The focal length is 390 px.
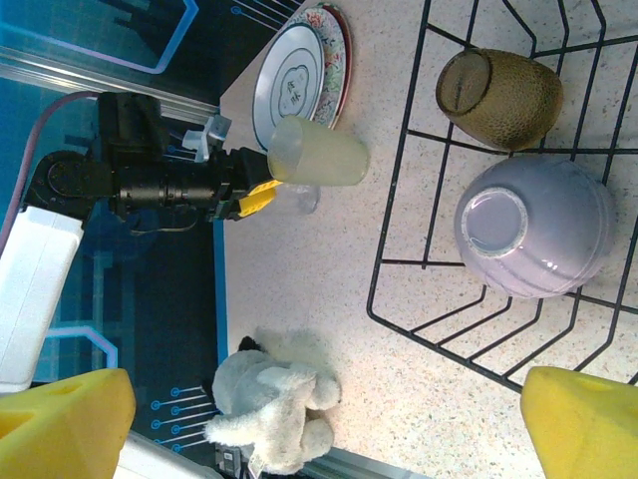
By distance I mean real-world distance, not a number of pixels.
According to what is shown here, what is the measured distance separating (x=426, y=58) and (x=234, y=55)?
47.4 centimetres

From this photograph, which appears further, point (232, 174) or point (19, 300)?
point (232, 174)

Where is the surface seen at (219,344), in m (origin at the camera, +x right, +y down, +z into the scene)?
(-0.225, 0.227, 0.872)

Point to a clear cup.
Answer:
[307, 198]

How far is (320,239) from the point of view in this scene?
0.584 metres

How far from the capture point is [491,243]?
10.99 inches

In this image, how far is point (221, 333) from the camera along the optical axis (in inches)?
34.05

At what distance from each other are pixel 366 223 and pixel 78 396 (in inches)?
17.74

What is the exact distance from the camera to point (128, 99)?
42.8 centimetres

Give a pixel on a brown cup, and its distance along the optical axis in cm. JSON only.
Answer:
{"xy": [503, 95], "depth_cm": 27.5}

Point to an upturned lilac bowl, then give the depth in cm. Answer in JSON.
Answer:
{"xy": [538, 239], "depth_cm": 25.9}

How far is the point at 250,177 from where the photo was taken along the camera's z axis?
0.476 meters

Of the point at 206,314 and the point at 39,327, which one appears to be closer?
the point at 39,327

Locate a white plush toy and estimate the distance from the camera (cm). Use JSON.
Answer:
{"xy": [274, 404], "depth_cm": 47.5}

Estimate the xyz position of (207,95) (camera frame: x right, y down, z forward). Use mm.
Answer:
(-264, -347, 909)

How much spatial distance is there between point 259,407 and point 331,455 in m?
0.147

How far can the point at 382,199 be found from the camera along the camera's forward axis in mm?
489

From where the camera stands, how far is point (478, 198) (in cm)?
28.8

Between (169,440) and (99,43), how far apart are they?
78.2 centimetres

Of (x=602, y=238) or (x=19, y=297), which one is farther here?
(x=19, y=297)

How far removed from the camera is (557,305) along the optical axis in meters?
0.324
